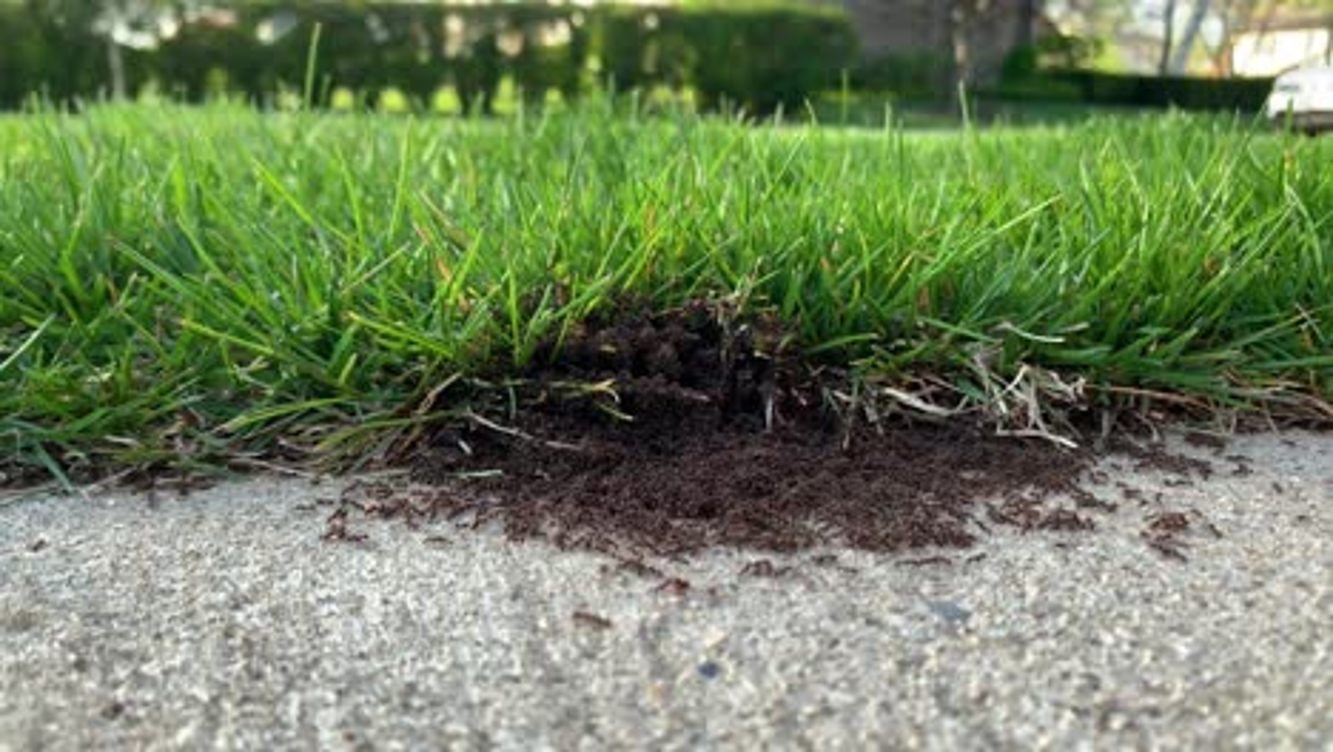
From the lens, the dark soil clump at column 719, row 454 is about 57.0 centimetres away.
